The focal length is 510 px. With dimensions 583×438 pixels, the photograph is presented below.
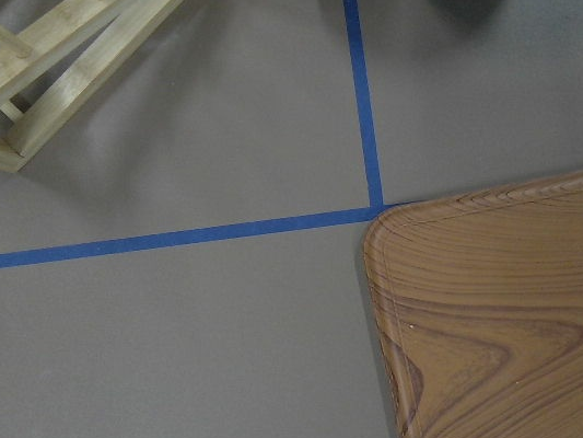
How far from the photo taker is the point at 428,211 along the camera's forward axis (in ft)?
1.190

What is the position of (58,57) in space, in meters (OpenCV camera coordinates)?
(-0.139, -0.097, 0.306)

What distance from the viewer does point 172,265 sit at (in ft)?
1.223

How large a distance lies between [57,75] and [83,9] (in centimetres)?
8.8

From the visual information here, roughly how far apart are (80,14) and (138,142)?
0.099 meters

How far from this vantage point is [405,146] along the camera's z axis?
375mm

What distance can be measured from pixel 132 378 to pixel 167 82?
21.7 centimetres

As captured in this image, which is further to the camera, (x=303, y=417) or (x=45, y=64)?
(x=303, y=417)

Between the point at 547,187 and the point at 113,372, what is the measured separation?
340 millimetres

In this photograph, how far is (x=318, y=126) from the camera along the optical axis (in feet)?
1.232

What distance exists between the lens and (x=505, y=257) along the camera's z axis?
361 mm

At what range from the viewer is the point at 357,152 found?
37.5 centimetres

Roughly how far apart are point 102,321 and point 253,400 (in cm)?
12.4

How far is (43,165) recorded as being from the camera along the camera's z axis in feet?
1.231

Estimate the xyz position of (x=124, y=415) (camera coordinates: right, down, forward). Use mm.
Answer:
(-121, 142, 369)

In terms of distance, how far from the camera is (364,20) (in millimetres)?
378

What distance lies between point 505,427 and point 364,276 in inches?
5.71

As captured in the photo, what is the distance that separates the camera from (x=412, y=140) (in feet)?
1.230

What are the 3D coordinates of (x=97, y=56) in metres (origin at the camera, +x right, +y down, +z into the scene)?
(-0.137, -0.115, 0.361)

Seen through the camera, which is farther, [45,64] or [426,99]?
[426,99]
